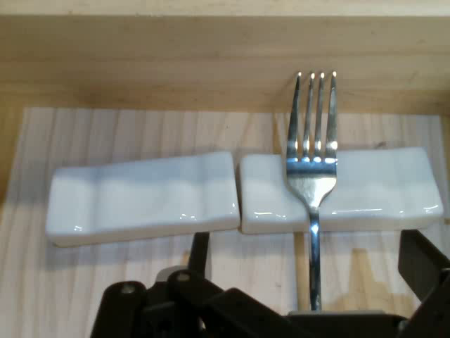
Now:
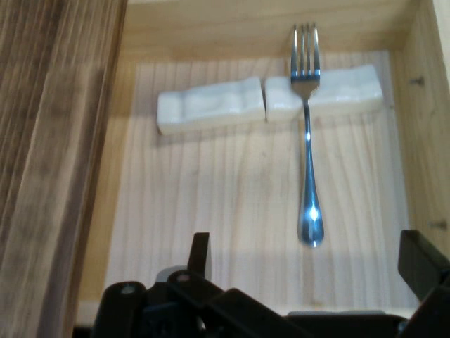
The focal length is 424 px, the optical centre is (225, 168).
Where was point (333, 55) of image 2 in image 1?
[352, 116]
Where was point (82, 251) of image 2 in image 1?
out of view
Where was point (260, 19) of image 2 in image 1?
[239, 61]
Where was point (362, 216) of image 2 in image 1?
out of view
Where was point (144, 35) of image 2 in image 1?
[26, 69]
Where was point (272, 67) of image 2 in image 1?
[253, 129]
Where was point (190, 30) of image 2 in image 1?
[110, 68]
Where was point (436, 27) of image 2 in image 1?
out of view
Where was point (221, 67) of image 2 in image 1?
[169, 123]
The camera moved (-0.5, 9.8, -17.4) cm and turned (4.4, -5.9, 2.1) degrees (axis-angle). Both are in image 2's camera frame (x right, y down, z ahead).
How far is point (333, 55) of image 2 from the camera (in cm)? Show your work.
Match in image 1: (352, 116)
Lens distortion: small
Without the rotation = (352, 116) rotated by (-4.4, 5.9, -2.1) degrees = (399, 142)
Disparity in y = 142 - 55 = 87 px
Pixels from centre = 142 - 168 = -26 px
Depth = (focal length * move down - pixels from centre * move ahead) / disparity = (424 * 9.8 - (-26) * (-17.4)) / 87 = (4155.2 - 452.4) / 87 = 3702.8 / 87 = 42.6 cm
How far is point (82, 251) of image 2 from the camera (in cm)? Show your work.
Match in image 1: out of view, so can't triangulate
Depth by eye: about 28.2 cm
